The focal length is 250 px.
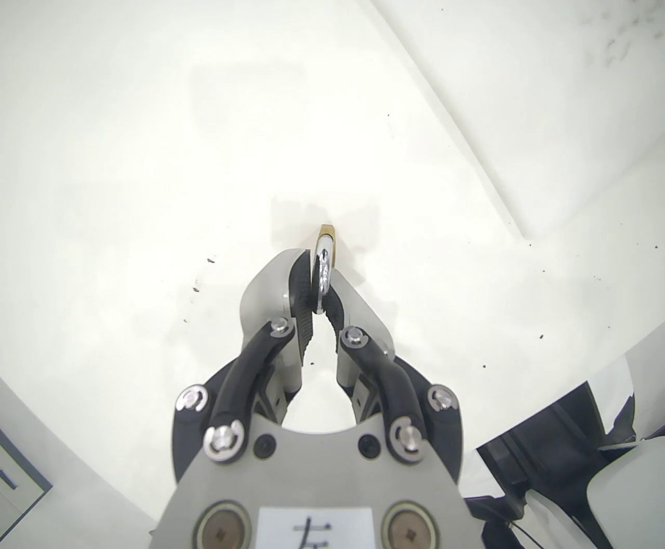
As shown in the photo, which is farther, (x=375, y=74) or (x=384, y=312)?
(x=384, y=312)

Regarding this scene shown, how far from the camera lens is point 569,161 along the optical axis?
149 millimetres

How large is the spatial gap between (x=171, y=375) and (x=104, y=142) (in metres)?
0.168

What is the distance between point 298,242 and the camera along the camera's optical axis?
0.163m

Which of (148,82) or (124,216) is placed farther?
(124,216)

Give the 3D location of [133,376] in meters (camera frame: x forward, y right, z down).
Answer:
(0.190, -0.150, 0.080)

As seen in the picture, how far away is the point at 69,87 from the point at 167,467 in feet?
0.997

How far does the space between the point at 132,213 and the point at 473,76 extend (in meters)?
0.226

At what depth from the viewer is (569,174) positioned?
0.152 m

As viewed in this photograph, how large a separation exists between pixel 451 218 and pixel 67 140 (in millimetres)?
251

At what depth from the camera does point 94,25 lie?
127 mm

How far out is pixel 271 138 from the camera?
146 mm

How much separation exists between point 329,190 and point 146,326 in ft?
0.535

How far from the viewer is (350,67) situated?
0.137 m

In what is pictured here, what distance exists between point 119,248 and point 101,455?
0.673 ft

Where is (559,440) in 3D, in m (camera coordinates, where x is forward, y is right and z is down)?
(0.565, 0.591, 0.413)

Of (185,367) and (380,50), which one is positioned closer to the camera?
(380,50)

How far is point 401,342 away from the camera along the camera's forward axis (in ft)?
0.603

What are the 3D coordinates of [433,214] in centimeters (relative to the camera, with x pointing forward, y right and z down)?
(15.9, 7.1, -3.9)

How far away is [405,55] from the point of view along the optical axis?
0.442 feet

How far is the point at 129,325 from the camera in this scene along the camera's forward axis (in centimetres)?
17.8
